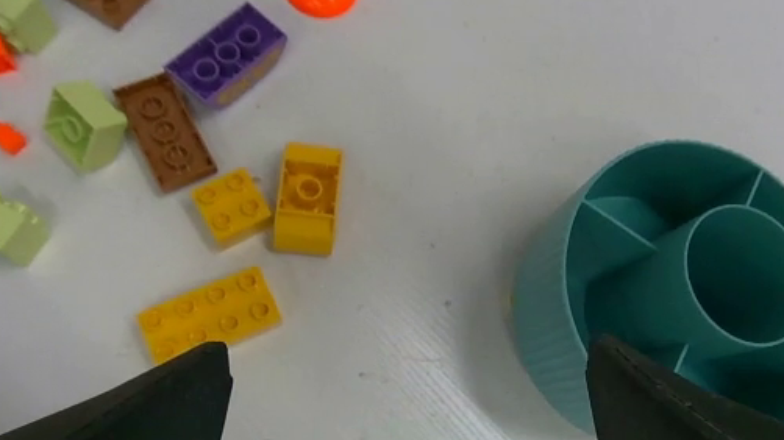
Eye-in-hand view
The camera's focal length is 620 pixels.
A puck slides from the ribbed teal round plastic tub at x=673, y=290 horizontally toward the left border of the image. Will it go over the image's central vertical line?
Yes.
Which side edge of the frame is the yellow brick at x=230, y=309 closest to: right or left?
Left.
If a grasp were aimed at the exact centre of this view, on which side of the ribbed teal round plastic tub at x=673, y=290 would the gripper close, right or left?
Left.
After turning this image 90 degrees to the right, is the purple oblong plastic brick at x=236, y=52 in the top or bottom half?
Top.
